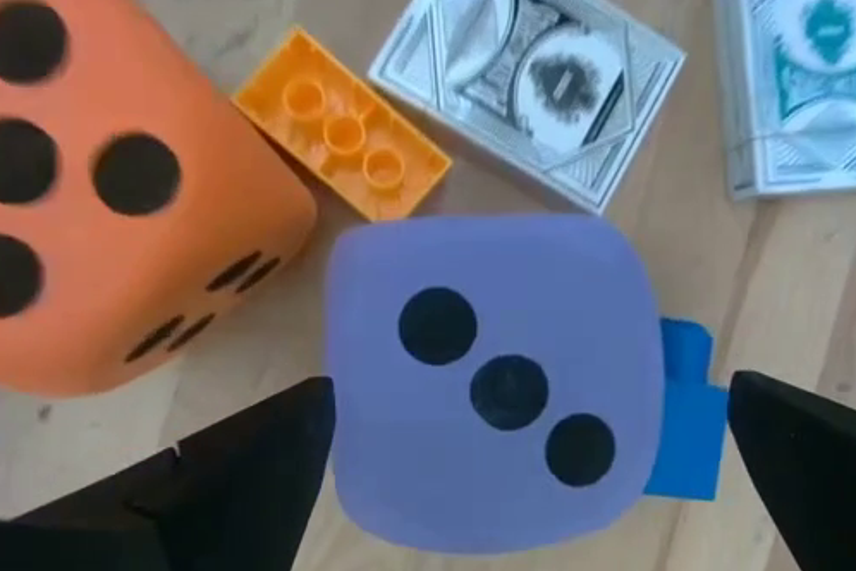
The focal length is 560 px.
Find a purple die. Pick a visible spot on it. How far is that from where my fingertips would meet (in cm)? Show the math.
Where the fingertips would meet: pixel (528, 392), depth ≈ 11.0 cm
Purple die: pixel (490, 375), depth ≈ 12.2 cm
Ahead = object depth - fingertip depth = 12.2 - 11.0 = 1.2 cm
Right of the fingertips ≈ -0.7 cm
Down from the fingertips ≈ -0.1 cm
Straight-line distance = sqrt(ahead^2 + right^2 + down^2) = sqrt(1.2^2 + (-0.7)^2 + (-0.1)^2) = 1.4 cm
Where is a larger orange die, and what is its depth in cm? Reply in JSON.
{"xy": [78, 202], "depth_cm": 10.8}
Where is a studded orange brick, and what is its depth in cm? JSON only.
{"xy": [346, 143], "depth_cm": 17.4}
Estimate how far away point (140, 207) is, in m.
0.110
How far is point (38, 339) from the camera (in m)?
0.108
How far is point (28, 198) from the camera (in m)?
0.107
